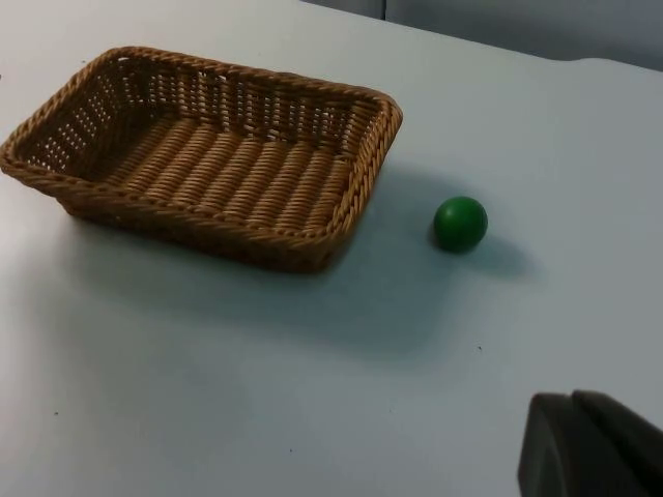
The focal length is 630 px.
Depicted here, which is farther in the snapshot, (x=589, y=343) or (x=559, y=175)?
(x=559, y=175)

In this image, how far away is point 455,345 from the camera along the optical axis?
46.0cm

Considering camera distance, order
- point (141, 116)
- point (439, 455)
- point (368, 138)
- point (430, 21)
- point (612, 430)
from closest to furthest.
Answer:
point (612, 430), point (439, 455), point (368, 138), point (141, 116), point (430, 21)

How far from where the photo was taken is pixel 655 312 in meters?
0.482

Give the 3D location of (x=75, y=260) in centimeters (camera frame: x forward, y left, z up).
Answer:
(51.3, 20.6, 0.5)

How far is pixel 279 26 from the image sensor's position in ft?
2.516

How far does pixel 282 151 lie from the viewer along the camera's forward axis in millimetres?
596

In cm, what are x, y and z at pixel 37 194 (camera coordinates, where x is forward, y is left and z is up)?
(56.5, 25.9, 6.4)

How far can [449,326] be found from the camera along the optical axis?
0.471 meters

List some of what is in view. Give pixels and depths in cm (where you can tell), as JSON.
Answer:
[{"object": "basket", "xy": [321, 222]}, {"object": "ball", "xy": [459, 224], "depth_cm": 49.2}]

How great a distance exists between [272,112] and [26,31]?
0.370 meters

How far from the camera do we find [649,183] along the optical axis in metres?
0.581

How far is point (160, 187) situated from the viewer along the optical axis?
0.561 meters

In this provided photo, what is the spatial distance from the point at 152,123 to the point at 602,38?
0.527m

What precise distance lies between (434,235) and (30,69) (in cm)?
48.4

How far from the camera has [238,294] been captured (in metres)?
0.491

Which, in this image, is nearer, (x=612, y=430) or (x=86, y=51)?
(x=612, y=430)

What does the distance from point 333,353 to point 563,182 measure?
28.3 cm
